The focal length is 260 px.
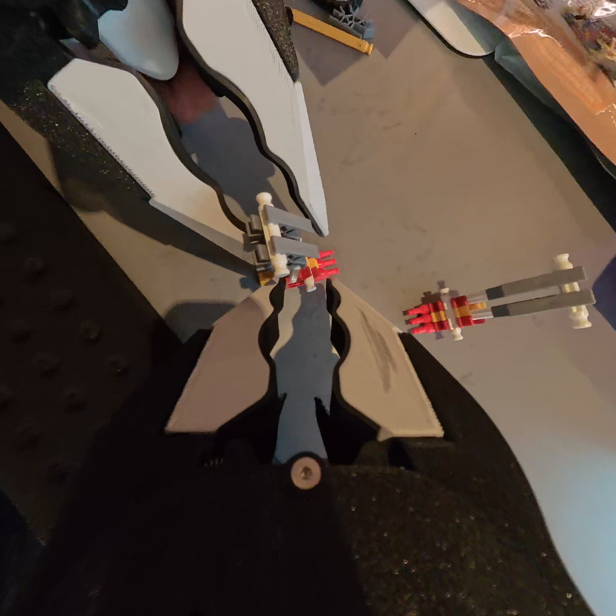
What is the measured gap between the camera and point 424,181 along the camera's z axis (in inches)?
7.62

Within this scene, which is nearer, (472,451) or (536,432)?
(472,451)

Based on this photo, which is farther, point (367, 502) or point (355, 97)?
point (355, 97)

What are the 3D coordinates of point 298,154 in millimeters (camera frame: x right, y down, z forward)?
(-4, -66, 111)

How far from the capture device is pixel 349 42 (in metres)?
0.197

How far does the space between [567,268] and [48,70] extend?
0.206 metres

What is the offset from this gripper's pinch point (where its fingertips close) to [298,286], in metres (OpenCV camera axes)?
(-0.007, 0.001, 0.015)

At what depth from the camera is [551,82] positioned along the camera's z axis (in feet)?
0.643

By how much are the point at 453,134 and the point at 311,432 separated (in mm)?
244

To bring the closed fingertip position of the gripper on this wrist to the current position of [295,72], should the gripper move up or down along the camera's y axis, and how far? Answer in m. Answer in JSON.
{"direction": "up", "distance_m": 0.075}

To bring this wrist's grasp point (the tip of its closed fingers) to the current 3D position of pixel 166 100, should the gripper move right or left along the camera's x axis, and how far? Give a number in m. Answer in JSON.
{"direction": "left", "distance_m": 0.071}

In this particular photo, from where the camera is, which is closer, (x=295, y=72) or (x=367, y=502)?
(x=367, y=502)

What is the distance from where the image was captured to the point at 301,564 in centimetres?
4.1

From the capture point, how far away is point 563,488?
172 mm

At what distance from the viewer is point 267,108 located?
0.100 metres

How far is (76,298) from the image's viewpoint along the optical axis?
0.430ft

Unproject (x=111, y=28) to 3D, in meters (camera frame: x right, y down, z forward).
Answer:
(-0.073, -0.104, 0.096)

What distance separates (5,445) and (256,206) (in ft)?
0.582

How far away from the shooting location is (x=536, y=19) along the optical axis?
0.676 feet

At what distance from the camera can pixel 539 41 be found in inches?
7.87

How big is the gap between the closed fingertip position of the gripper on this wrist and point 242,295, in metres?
0.044

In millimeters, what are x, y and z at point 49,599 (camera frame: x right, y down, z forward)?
(-39, 44, 39)

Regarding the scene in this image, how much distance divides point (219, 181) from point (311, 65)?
0.389 ft

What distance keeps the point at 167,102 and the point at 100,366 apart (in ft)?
0.446

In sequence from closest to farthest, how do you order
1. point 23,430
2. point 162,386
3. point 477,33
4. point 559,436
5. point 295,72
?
point 162,386 < point 295,72 < point 23,430 < point 559,436 < point 477,33

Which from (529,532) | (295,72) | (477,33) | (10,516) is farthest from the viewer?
(477,33)

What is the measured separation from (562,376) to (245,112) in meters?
0.256
